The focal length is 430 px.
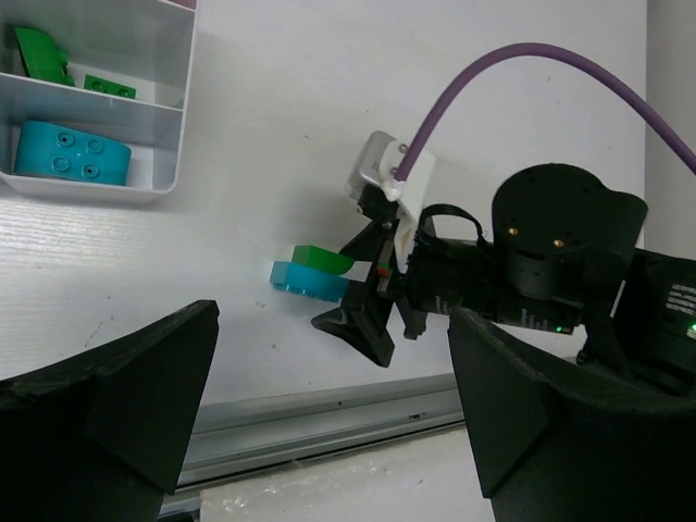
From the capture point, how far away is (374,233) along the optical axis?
0.365 meters

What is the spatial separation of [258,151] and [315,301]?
146 millimetres

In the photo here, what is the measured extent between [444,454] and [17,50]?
52.1 cm

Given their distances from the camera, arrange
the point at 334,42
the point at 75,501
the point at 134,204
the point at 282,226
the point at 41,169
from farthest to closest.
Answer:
the point at 334,42
the point at 282,226
the point at 134,204
the point at 41,169
the point at 75,501

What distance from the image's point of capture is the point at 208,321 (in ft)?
0.465

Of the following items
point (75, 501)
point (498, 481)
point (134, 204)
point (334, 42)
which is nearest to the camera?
point (75, 501)

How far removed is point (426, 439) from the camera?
0.476 m

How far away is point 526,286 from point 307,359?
22.7 cm

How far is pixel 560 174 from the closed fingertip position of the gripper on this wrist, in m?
0.149

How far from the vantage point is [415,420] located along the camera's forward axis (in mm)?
489

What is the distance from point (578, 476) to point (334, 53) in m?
0.426

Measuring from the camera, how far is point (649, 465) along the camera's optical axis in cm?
5.3

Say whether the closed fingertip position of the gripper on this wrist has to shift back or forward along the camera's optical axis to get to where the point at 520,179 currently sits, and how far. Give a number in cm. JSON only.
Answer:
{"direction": "forward", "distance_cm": 7.7}

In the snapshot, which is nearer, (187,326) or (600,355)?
(187,326)

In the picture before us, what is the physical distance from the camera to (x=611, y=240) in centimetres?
19.6

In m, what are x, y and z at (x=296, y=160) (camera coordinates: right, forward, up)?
(-0.048, 0.394, 0.096)

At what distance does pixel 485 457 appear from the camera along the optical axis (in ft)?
0.354

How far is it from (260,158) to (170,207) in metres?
0.089

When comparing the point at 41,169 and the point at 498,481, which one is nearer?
the point at 498,481

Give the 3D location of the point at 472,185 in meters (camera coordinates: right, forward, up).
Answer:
(0.151, 0.517, 0.096)

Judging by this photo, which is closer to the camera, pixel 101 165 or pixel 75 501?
pixel 75 501

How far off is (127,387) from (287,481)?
1.112ft

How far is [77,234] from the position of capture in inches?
11.96

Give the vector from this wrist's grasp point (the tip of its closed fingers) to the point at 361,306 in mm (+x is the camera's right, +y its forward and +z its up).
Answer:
(15, 124, -10)

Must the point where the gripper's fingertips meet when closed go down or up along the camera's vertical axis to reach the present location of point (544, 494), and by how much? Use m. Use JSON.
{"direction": "down", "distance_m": 0.025}

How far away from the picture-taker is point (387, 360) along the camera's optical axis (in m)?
0.343

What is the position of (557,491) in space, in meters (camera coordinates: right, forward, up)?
(0.036, 0.073, -0.039)
